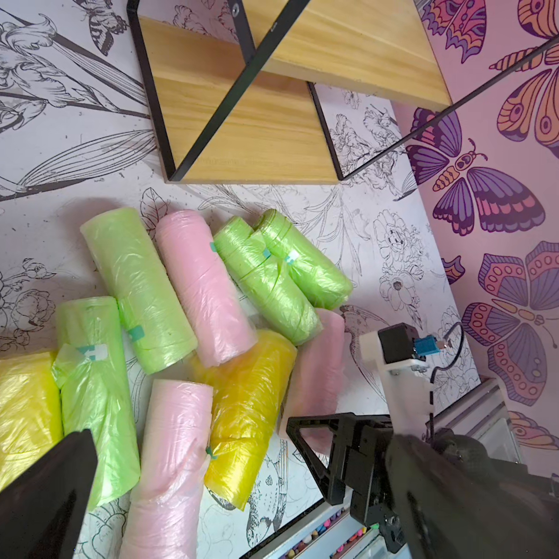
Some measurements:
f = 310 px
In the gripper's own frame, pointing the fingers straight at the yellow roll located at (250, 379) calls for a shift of 0.006m right and 0.125m down.
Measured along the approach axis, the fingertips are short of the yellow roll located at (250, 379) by 0.156m.
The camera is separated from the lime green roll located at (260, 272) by 0.323m.
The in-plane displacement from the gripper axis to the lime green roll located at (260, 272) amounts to 0.016m right and 0.057m down.
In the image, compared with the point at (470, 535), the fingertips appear higher.
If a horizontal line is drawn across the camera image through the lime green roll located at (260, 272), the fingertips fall below it.
